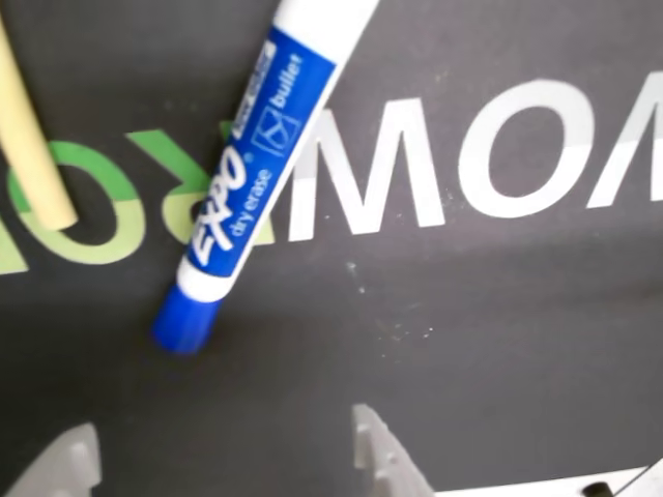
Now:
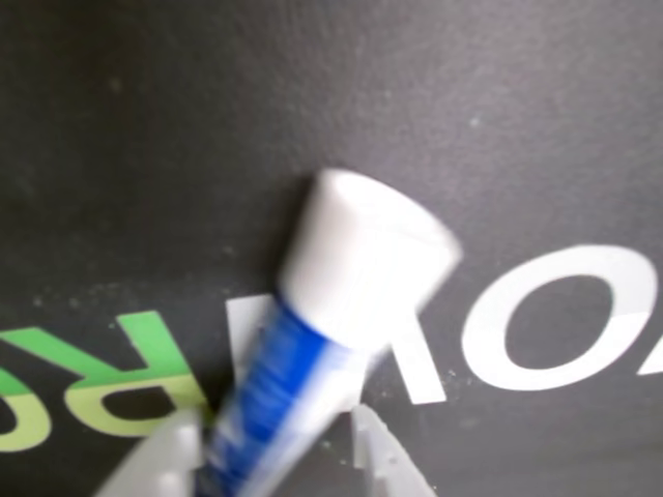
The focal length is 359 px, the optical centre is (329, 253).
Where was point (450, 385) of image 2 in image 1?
[448, 208]
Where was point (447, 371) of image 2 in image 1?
[446, 194]
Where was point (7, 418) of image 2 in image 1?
[110, 225]
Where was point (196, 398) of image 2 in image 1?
hidden
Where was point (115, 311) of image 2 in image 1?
[220, 118]
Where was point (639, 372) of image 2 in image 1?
[588, 205]
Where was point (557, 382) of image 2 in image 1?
[527, 212]
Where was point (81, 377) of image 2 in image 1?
[180, 182]
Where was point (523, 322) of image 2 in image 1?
[502, 148]
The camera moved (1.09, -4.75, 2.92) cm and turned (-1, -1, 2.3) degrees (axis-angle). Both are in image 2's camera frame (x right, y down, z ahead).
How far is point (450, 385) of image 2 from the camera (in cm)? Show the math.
Same point in image 1: (448, 208)
Lens distortion: small
With the camera's turn undone = (448, 208) rotated by (1, 1, -2.3) degrees = (453, 196)
Disparity in y = 196 - 385 = -189 px
Pixels from centre = 196 - 253 = -57 px
Depth = (focal length * move down - pixels from centre * move ahead) / disparity = (359 * (-4.75) - (-57) * 2.92) / (-189) = (-1705.25 - (-166.44)) / (-189) = -1538.81 / (-189) = 8.1 cm
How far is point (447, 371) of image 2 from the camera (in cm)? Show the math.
Same point in image 1: (446, 194)
Lens distortion: small
With the camera's turn undone = (446, 194) rotated by (1, 1, -2.3) degrees = (451, 182)
Disparity in y = 182 - 371 = -189 px
Pixels from centre = 182 - 253 = -71 px
Depth = (focal length * move down - pixels from centre * move ahead) / disparity = (359 * (-4.75) - (-71) * 2.92) / (-189) = (-1705.25 - (-207.32)) / (-189) = -1497.93 / (-189) = 7.9 cm
